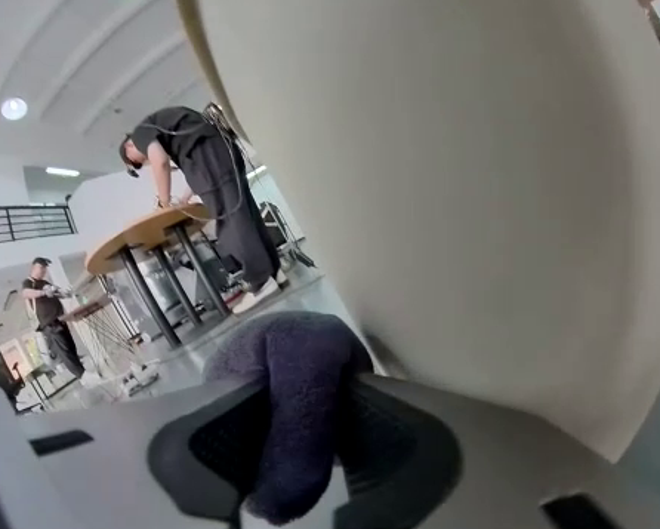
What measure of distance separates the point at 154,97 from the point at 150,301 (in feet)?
21.521

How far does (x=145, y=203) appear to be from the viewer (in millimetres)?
3102

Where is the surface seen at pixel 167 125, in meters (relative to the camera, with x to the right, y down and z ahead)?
(-0.876, -0.778, 0.909)

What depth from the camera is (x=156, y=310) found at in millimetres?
1132

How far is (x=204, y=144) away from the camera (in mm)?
986

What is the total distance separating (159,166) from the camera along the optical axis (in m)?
0.932

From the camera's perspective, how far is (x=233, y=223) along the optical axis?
1.103 m

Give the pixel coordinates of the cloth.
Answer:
[293,406]

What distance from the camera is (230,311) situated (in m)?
1.417

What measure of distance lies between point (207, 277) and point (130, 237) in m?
0.560

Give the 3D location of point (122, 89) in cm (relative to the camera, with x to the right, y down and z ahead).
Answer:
(-485.5, -426.5, 306.8)

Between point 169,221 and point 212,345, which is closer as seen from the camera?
point 212,345

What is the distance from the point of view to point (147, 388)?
686mm

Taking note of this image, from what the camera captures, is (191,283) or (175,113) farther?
(191,283)

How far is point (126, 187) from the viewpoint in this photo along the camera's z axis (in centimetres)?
301.4

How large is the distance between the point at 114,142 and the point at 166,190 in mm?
7216

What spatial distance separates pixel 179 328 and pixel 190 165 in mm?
1709
